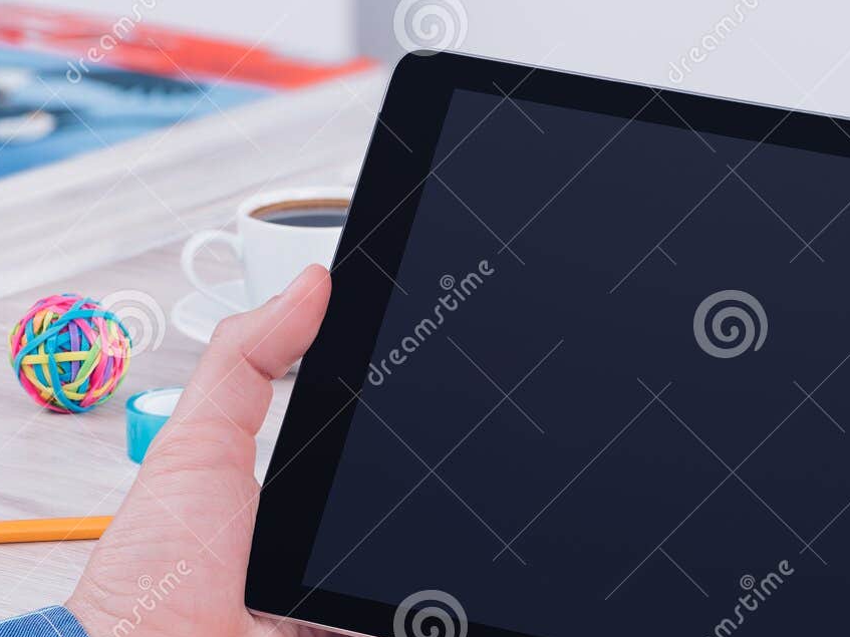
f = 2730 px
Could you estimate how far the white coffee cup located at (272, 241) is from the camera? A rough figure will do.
Roughly 113 cm from the viewpoint.

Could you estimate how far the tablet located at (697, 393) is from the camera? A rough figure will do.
Roughly 81 cm from the viewpoint.

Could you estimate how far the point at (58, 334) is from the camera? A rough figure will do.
Roughly 110 cm from the viewpoint.

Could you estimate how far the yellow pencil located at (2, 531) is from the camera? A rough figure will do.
Roughly 100 cm from the viewpoint.

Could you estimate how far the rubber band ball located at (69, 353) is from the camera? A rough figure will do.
Roughly 110 cm from the viewpoint.

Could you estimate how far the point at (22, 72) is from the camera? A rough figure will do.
Roughly 144 cm from the viewpoint.

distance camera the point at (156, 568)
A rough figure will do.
85 cm or so.

